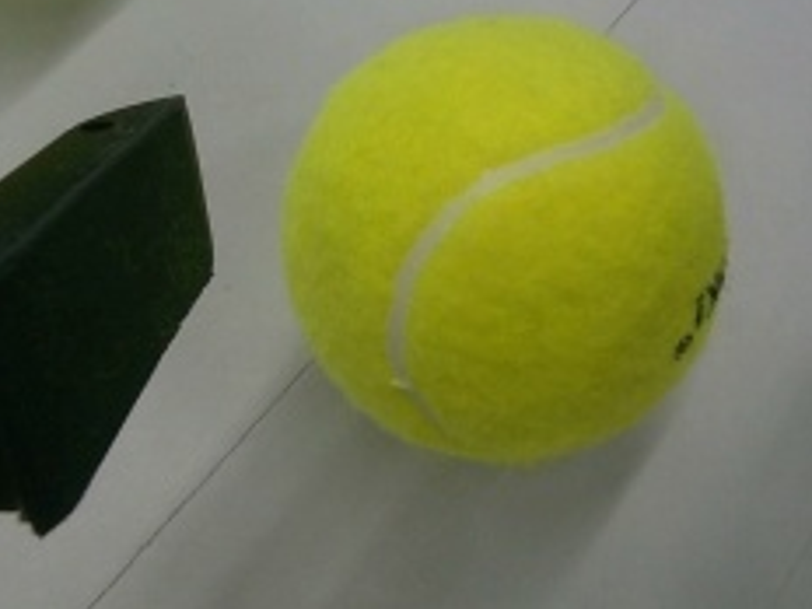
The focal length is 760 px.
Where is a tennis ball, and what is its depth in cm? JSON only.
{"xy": [509, 232], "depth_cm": 8.7}
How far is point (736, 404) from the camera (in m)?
0.145
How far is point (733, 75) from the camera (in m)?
0.169
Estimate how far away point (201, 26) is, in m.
0.159
